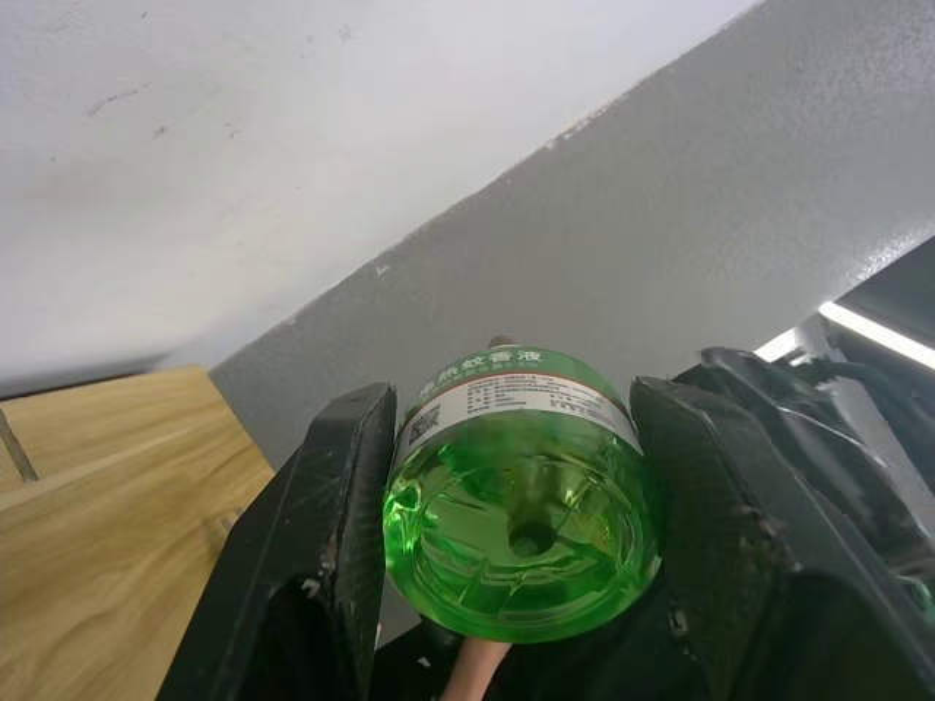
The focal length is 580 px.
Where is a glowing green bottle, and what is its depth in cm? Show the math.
Position in the image: (514, 497)
Endpoints: (521, 346), (521, 643)
Size in the image = 643 - 346 = 297 px
Real size: about 4.7 cm
Depth = focal length * real size / size in the image = 580 * 4.7 / 297 = 9.2 cm
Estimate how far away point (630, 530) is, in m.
0.083
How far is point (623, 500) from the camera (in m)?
0.081
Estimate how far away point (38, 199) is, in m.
0.202
